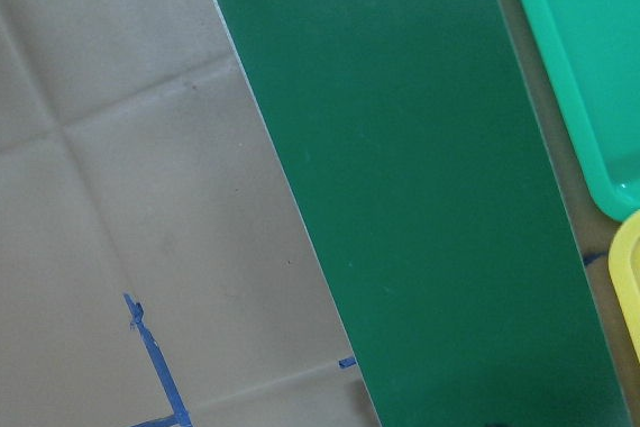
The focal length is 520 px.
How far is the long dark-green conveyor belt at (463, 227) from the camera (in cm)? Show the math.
Real span ≈ 14.4 cm
Edges: (326, 274), (559, 196)
Span in the image = √((559 − 326)² + (274 − 196)²) = 246 px
Distance from the camera = focal length × real span ÷ span in the image = 520 × 14.4 ÷ 246 = 30.4 cm
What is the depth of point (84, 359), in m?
0.427
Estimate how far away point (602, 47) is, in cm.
34.9
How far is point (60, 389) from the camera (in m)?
0.434
